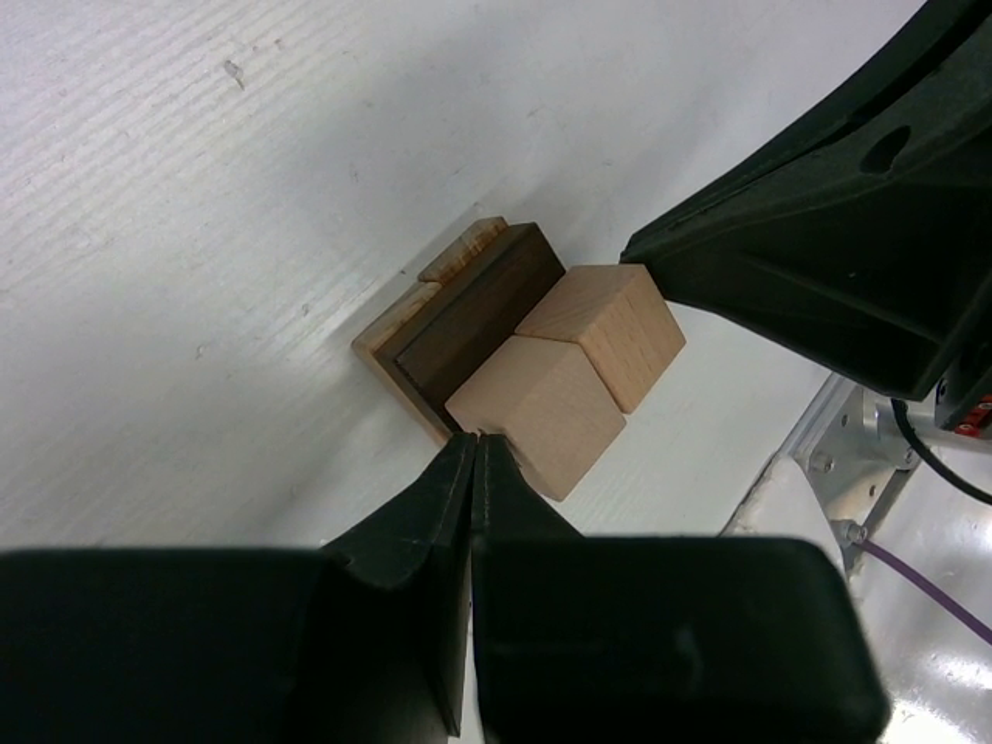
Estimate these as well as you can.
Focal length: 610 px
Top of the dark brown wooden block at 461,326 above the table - 0.030 m
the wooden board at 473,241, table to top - 0.018 m
